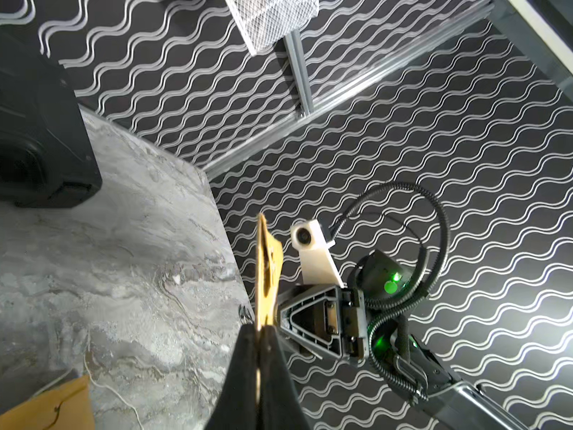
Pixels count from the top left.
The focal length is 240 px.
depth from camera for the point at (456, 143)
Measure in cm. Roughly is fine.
69cm
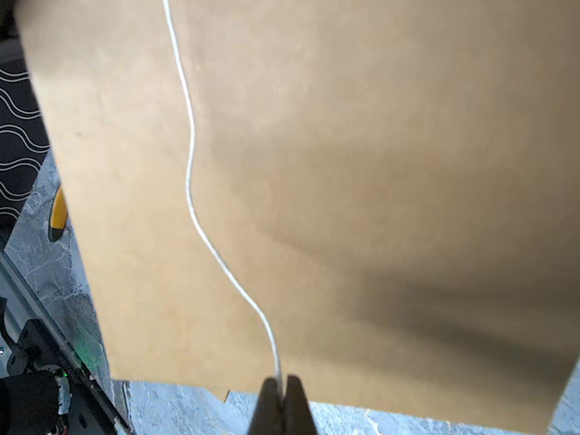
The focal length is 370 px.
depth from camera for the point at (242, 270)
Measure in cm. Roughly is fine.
13cm
